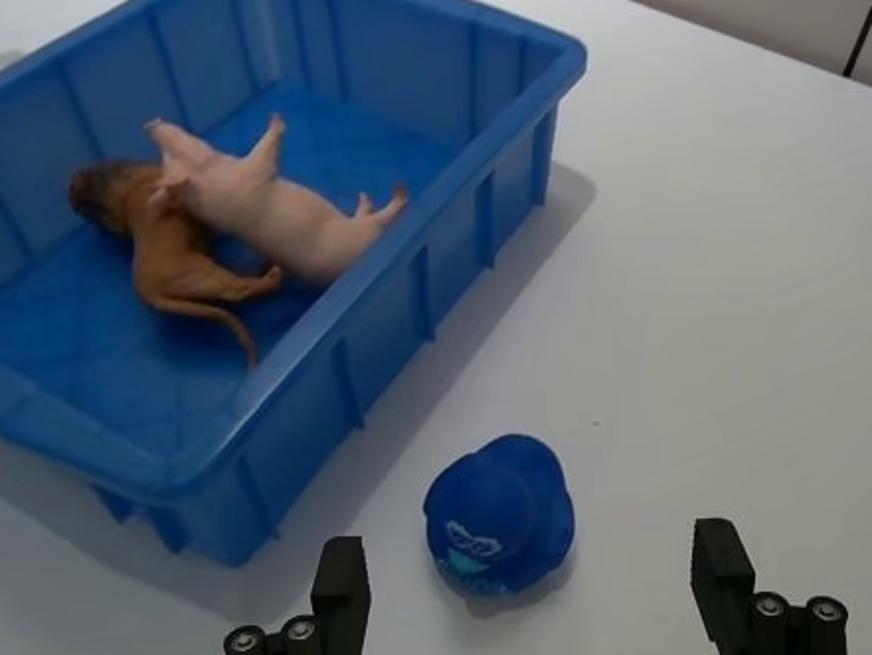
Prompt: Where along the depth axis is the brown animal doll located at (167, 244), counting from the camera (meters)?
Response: Somewhere near 0.281 meters.

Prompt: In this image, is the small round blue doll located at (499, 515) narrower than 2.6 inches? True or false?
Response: True.

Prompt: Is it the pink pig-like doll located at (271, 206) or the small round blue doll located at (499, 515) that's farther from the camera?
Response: It's the pink pig-like doll.

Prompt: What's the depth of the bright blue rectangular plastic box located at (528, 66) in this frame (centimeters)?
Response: The depth is 32.4 centimeters.

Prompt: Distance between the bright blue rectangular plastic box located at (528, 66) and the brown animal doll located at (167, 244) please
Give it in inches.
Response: I'd say 6.3 inches.

